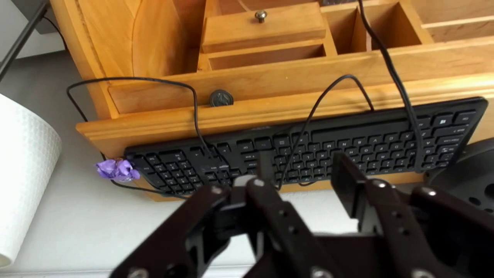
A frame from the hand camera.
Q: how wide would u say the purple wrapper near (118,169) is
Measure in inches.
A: 1.2in
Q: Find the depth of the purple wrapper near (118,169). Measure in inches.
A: 15.4in
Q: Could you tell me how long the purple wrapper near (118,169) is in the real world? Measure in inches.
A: 2.4in
